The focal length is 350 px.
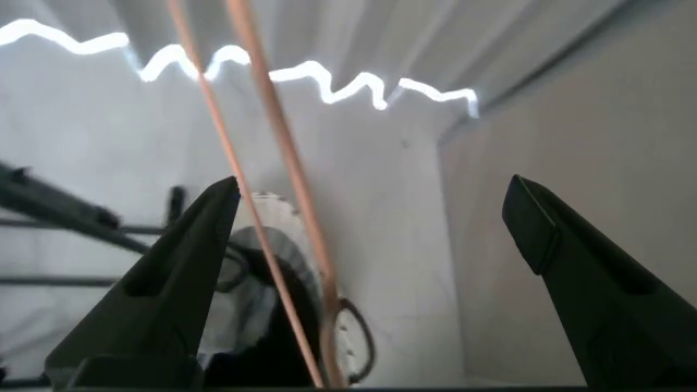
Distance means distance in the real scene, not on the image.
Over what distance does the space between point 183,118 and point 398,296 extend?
0.873 meters

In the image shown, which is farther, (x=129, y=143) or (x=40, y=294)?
(x=129, y=143)

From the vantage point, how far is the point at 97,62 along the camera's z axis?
1.045m

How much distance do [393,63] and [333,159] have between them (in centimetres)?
35.8

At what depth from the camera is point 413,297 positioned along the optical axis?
1.131 meters

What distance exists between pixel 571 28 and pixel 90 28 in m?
1.332

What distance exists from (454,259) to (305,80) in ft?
2.615

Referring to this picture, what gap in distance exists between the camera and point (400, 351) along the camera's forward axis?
3.537ft

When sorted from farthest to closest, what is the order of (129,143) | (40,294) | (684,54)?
(129,143) → (40,294) → (684,54)

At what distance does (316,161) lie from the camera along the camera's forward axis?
1.155 meters

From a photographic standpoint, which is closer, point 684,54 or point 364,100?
point 684,54

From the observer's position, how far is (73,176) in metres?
0.959

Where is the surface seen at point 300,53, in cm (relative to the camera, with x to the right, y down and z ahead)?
(-14.9, -44.7, 110.0)

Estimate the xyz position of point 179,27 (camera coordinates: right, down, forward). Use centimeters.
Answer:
(-45.1, -45.1, 93.0)

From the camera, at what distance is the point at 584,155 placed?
809mm

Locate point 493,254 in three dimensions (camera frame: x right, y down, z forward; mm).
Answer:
(432, 172, 1032)

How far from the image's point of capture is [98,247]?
0.934 metres

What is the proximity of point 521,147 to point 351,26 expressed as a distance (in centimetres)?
57.1

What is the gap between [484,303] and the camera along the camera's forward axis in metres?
1.053

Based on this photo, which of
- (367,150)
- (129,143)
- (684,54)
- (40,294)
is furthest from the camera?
(367,150)

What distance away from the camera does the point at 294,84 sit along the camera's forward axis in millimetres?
1198

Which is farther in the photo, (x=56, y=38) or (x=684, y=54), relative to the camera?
(x=56, y=38)

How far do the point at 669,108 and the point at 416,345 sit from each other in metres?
0.867
